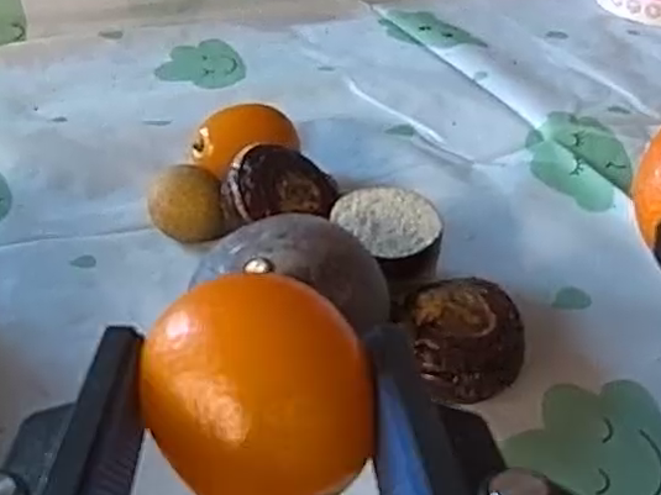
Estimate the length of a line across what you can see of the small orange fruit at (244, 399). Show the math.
Actual size ≈ 3.3 cm
Endpoints: (140, 399), (372, 399)
Size in the image = 372 - 140 = 232 px
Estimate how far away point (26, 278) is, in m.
0.23
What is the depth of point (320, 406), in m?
0.10
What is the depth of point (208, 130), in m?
0.26
